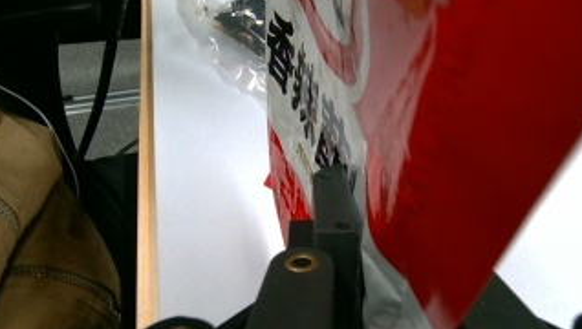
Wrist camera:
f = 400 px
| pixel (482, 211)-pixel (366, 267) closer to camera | pixel (482, 211) |
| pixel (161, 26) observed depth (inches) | 16.7 |
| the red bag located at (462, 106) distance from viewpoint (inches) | 1.8 |
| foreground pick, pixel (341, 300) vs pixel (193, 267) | pixel (341, 300) |
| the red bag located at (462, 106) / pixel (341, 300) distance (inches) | 2.0 |
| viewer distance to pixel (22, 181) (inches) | 9.7 |
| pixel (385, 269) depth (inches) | 2.7 |
